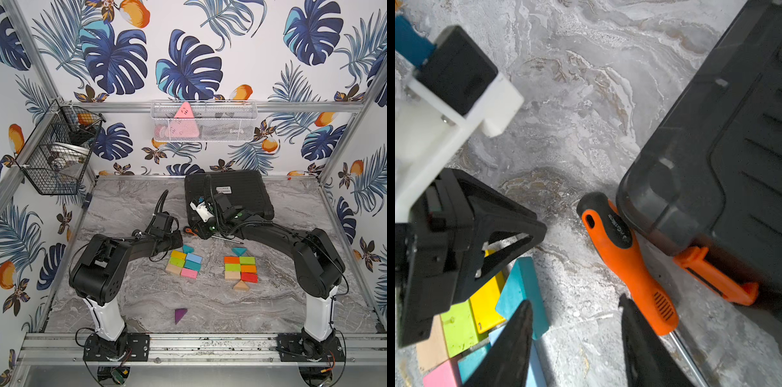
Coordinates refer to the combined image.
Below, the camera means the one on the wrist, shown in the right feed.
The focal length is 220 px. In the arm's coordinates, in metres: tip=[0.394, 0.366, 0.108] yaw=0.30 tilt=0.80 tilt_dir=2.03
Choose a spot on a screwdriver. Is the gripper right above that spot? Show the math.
Screwdriver: at (627, 264)
Going straight down, the gripper lands at: (597, 290)
Error right in the picture ≈ 0.025 m
Error up in the picture ≈ 0.020 m
Picture right, in the arm's axes = (cos(yaw), sin(yaw)) = (cos(0.30), sin(0.30)) = (0.955, 0.296)
Picture up, in the arm's axes = (-sin(yaw), cos(yaw)) = (-0.296, 0.955)
Move = error right × picture right + error up × picture up = 0.025 × (0.955, 0.296) + 0.020 × (-0.296, 0.955) = (0.018, 0.026) m
Target = tip + move = (0.394, 0.366) + (0.018, 0.026) = (0.412, 0.392) m
Length of the move = √(0.018² + 0.026²) = 0.032 m
Lined up (within 0.02 m)? 0.032 ≥ 0.02, so no
